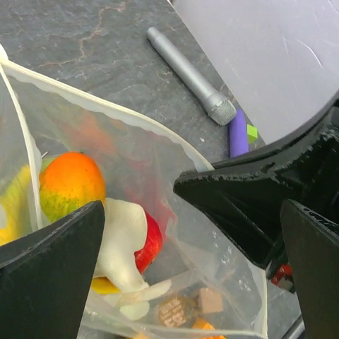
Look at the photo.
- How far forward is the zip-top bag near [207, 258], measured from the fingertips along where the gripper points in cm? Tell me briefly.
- Something like 2.1 centimetres.
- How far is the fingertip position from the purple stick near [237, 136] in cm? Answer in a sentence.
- That's about 42.0 centimetres.
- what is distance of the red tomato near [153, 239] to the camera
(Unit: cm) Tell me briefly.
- Depth: 28.3 centimetres.
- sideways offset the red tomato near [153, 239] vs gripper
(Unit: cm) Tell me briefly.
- Around 3.9 centimetres to the left.
